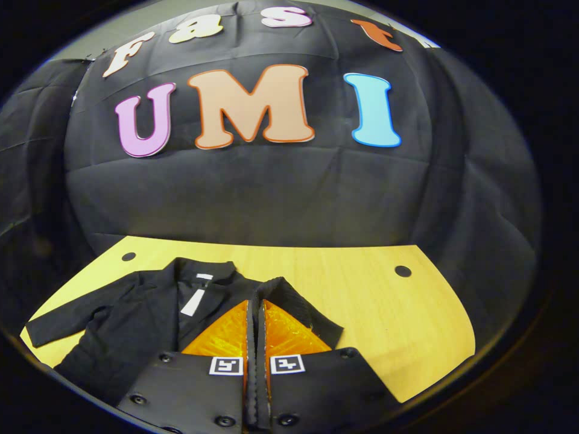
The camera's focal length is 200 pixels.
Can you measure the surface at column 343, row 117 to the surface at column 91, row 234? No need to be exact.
50 in

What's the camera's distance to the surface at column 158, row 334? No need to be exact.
10 in

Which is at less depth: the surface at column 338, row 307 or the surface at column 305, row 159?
the surface at column 338, row 307

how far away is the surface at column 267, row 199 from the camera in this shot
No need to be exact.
24 in

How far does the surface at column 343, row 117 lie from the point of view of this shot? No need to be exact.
20 in

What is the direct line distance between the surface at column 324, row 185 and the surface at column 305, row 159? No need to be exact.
4 in

